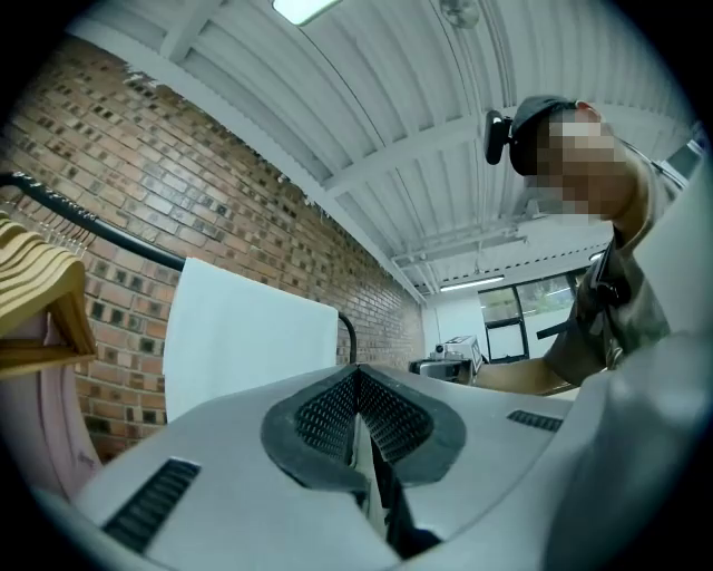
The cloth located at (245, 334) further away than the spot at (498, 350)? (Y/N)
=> N
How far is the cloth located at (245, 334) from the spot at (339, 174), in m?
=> Best guess: 1.581 m.
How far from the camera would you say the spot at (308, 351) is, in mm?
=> Somewhere near 392 mm.
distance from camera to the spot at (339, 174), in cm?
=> 141.0 cm, roughly.
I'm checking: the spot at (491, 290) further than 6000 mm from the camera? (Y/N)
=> N
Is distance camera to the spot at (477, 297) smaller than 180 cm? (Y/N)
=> N
